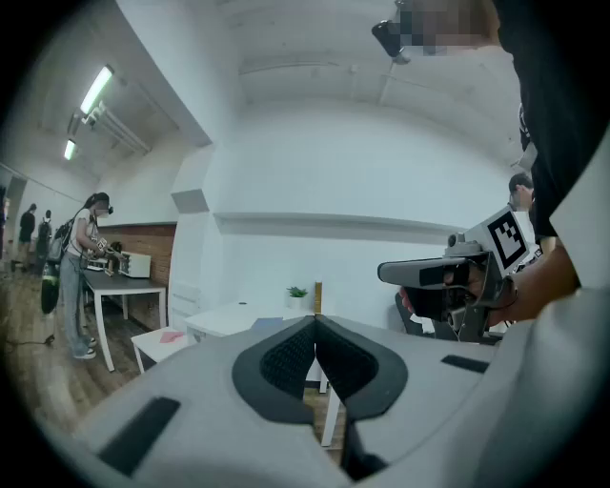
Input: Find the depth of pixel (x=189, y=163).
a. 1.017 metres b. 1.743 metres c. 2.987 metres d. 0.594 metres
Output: a
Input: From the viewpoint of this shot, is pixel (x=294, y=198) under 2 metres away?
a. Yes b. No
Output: a
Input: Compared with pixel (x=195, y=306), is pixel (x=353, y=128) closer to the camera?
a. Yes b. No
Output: b
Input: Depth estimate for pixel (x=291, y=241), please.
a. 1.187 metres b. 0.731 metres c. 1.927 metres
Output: a
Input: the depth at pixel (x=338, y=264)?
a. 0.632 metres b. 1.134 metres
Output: b
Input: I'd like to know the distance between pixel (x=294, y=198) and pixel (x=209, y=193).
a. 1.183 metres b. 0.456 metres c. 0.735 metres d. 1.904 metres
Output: c
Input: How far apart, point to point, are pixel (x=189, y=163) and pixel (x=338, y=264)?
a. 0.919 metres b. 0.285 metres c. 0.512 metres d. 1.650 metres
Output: d
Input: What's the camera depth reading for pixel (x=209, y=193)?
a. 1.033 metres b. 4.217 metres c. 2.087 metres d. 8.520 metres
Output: a
